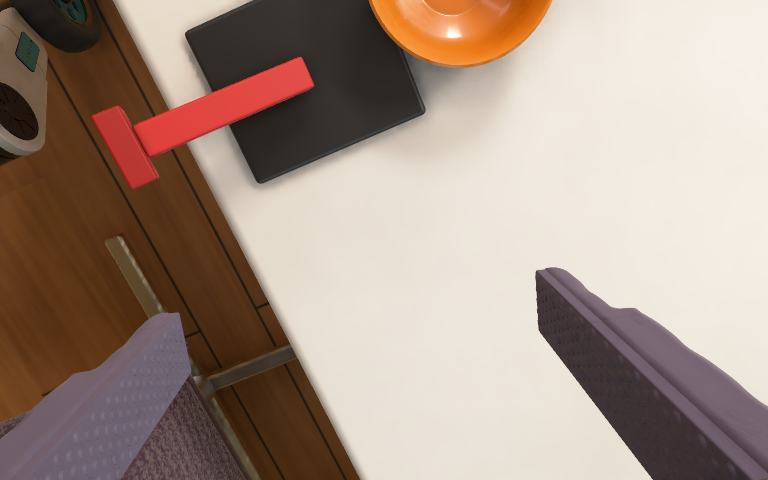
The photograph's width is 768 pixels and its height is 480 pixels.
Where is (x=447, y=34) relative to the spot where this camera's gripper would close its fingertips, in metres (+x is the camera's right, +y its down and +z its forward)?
(0.053, -0.174, 0.189)

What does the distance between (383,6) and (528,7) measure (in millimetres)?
96

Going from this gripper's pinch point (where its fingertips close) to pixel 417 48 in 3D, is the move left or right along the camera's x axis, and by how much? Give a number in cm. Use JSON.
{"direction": "right", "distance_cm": 3.0}

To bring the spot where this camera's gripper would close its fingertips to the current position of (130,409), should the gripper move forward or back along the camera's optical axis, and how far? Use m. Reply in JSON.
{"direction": "back", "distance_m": 0.050}

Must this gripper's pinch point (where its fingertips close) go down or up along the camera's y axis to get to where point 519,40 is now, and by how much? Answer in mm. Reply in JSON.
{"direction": "up", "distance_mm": 158}

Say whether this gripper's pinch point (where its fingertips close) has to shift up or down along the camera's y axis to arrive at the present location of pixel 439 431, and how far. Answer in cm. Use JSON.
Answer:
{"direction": "down", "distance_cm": 14.0}

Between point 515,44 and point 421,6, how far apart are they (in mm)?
76

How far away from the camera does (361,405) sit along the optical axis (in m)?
0.49

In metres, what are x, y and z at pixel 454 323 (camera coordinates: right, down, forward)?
(0.059, 0.070, 0.471)

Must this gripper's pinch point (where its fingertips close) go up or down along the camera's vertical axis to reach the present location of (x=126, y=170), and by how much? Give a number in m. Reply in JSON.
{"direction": "up", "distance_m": 0.073}

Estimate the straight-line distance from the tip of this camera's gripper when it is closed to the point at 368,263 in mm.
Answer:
249

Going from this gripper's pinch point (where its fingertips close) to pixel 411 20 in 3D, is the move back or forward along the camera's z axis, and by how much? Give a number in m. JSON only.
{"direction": "forward", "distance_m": 0.185}

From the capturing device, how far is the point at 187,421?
2.408 feet

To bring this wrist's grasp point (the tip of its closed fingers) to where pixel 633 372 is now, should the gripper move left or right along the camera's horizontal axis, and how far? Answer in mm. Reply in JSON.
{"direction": "right", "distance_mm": 65}

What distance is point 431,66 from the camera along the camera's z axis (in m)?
0.41

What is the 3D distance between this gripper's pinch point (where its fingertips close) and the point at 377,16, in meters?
0.23

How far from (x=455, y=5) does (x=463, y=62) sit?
0.06m

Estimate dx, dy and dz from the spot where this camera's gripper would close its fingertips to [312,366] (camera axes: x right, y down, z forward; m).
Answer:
(-0.053, 0.078, 0.273)

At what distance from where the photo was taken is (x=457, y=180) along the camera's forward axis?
43.8 centimetres

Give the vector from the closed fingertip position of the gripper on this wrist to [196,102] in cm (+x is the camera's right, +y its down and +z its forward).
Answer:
(-11.3, -11.9, 15.7)
